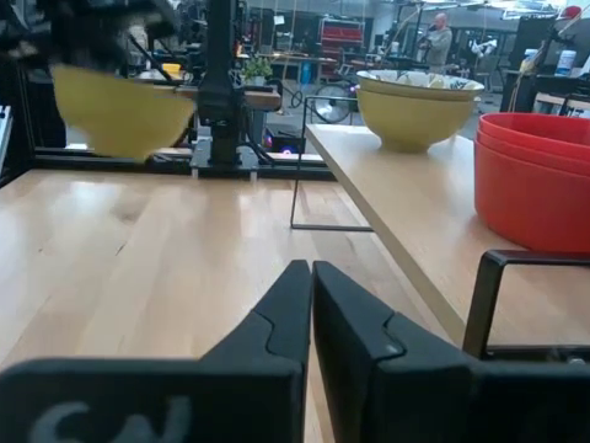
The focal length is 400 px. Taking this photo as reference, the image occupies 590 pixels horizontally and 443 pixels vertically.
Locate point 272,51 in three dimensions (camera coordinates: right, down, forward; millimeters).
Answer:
(-172, -1258, 2934)

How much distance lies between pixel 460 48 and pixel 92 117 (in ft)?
11.670

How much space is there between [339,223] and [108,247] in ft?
1.070

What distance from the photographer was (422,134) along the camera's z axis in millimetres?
387

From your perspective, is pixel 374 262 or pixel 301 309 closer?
pixel 301 309

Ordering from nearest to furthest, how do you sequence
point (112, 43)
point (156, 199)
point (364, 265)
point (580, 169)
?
point (580, 169), point (112, 43), point (364, 265), point (156, 199)

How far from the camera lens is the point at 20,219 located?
0.504 meters

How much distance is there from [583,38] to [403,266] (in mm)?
3442

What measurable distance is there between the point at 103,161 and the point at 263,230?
1.187 ft

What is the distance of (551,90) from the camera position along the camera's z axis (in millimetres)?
2698

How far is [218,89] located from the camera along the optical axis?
26.24 inches

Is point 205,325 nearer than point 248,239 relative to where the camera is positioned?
Yes

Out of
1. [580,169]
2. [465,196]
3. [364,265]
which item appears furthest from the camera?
[364,265]

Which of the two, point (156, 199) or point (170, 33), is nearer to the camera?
point (170, 33)

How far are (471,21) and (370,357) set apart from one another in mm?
3781

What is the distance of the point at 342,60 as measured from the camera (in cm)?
302.5

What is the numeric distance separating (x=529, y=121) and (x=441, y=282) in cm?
15.9

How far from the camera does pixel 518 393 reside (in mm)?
34

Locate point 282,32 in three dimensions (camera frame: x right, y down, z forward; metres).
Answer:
(-0.098, -1.381, 2.907)

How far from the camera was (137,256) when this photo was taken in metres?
0.455

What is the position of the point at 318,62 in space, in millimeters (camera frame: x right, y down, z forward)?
(176, -1196, 3004)

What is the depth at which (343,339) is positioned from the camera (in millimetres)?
76

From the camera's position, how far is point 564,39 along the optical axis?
112.35 inches
